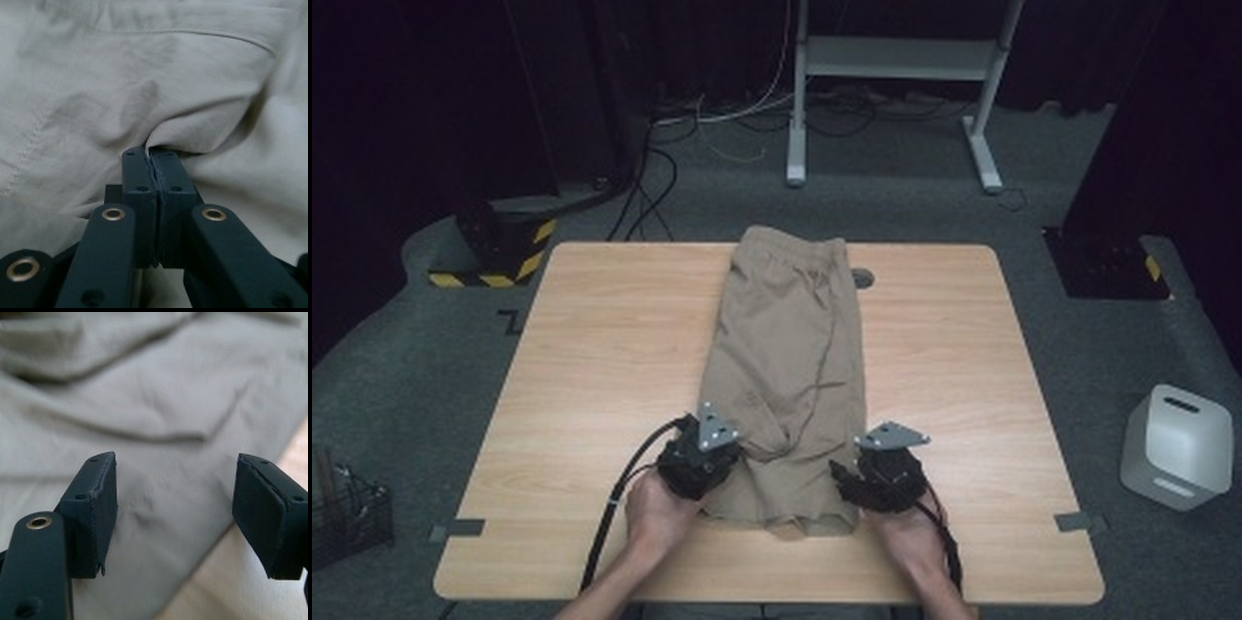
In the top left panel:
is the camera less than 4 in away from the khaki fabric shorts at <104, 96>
Nope
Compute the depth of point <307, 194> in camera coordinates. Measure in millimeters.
104 mm or so.
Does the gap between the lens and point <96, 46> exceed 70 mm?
Yep
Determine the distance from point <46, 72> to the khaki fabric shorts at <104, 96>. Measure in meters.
Approximately 0.036 m.
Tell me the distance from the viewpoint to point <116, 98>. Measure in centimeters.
About 12.7 cm from the camera.
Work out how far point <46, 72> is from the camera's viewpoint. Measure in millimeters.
The camera is 136 mm from point <46, 72>.
